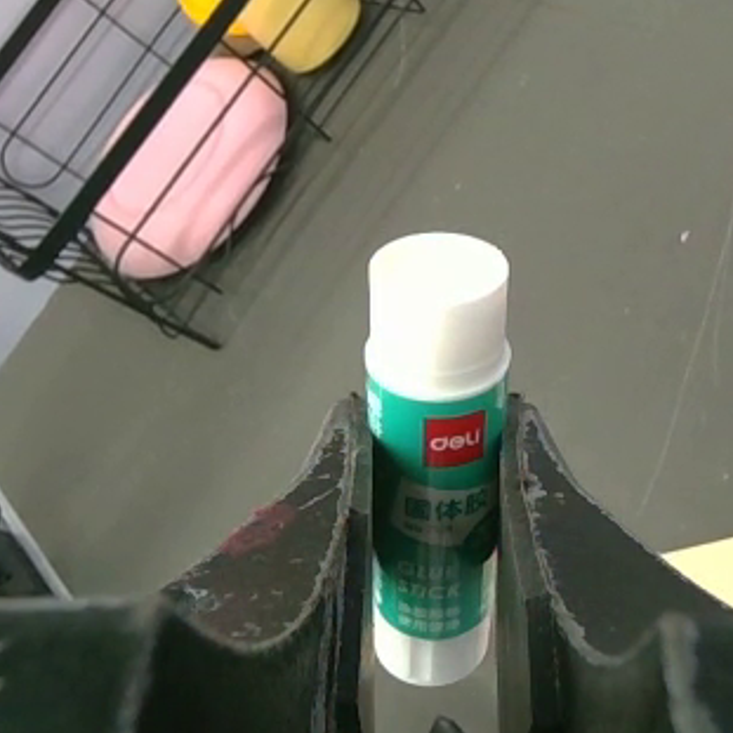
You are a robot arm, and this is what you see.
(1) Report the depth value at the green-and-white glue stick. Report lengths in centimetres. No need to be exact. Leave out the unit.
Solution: 11
